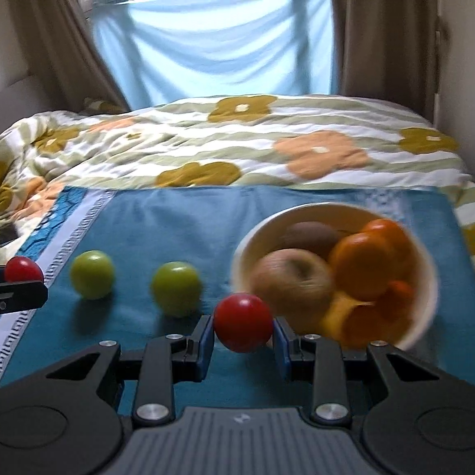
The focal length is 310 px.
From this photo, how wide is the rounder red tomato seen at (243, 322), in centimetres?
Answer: approx. 2.6 centimetres
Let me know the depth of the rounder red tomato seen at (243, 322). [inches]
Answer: approx. 5.1 inches
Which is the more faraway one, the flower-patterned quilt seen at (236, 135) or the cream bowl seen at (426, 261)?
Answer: the flower-patterned quilt
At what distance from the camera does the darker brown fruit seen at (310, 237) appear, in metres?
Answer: approx. 0.306 metres
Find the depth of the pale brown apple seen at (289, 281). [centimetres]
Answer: approx. 22.8 centimetres
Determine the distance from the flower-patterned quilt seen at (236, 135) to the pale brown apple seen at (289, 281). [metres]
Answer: approx. 0.886 metres
